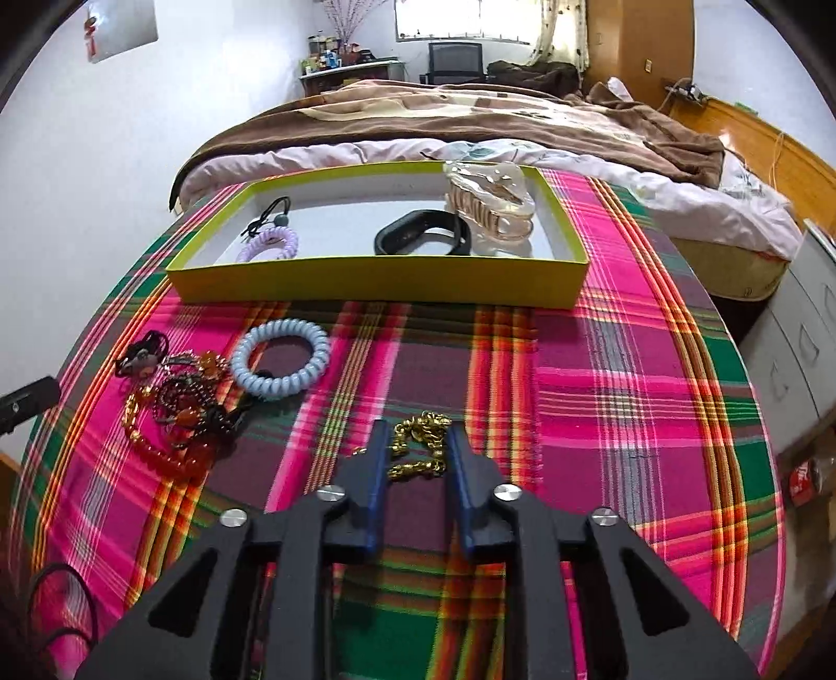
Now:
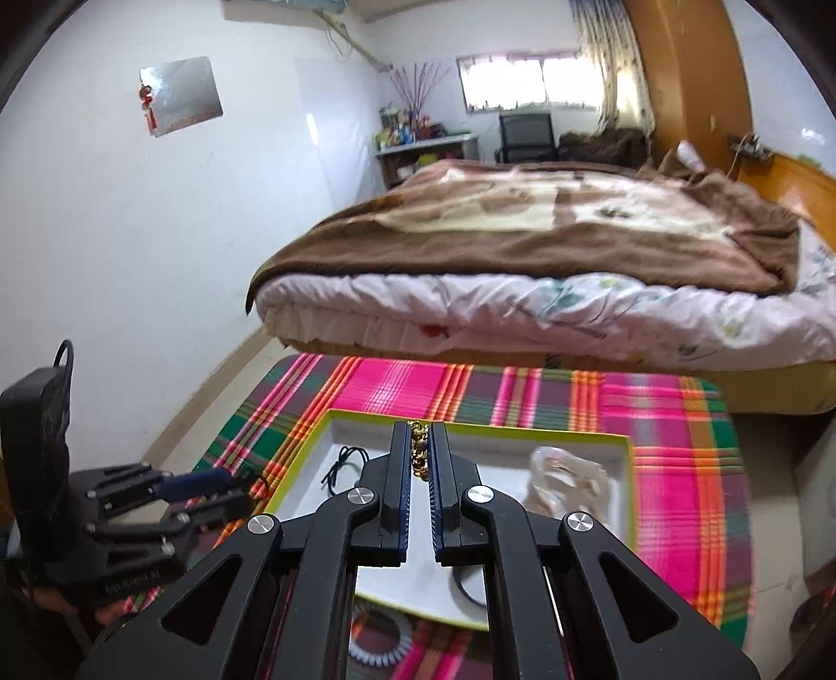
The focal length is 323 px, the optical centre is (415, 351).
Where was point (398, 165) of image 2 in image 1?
[322, 89]
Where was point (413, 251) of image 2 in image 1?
[334, 130]
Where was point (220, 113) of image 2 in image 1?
[155, 39]
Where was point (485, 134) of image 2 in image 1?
[412, 60]
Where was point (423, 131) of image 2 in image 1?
[350, 57]
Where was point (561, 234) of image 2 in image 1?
[477, 118]
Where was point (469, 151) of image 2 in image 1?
[395, 74]
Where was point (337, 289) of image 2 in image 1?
[260, 161]
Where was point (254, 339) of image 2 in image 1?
hidden
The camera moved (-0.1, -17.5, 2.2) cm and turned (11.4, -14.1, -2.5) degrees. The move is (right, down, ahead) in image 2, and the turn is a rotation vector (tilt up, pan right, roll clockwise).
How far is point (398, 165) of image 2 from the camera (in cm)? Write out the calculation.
Same point in image 1: (322, 89)
Lens distortion: too large to triangulate
Depth by eye: about 233.4 cm
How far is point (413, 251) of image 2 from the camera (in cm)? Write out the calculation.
Same point in image 1: (334, 130)
Lens distortion: too large to triangulate
Depth by eye: about 75.0 cm
